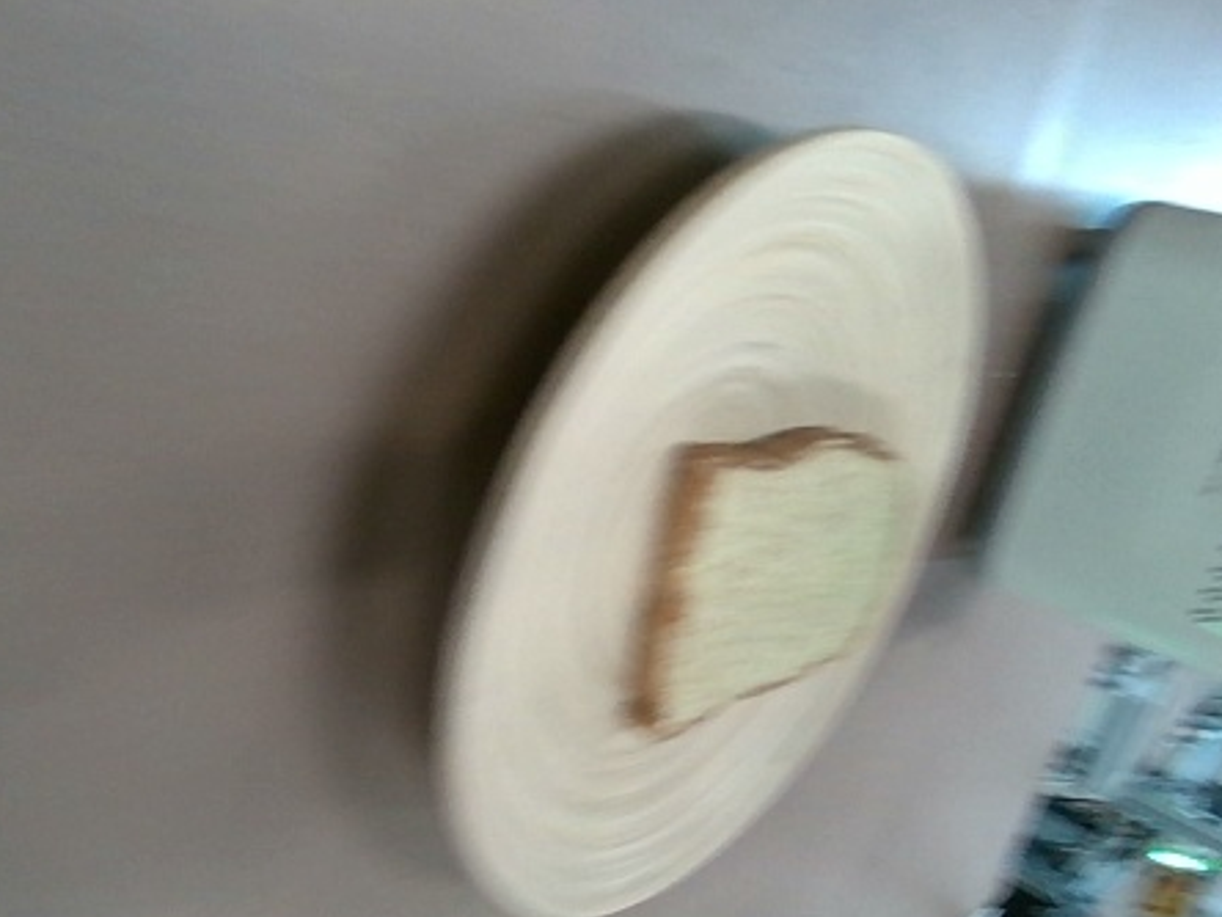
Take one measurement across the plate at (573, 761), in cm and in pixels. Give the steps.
Real size ≈ 29.6 cm
Opposite edges: (502, 908), (910, 143)
Size in pixels = √((910 − 502)² + (908 − 143)²) = 867 px
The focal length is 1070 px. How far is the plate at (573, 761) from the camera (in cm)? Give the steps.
Depth = focal length × real size / size in pixels = 1070 × 29.6 / 867 = 36.5 cm
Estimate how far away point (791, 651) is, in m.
0.453
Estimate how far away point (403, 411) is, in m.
0.288
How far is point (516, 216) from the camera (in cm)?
28.8
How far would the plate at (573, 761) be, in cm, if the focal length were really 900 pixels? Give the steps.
Depth = focal length × real size / size in pixels = 900 × 29.6 / 867 = 30.7 cm
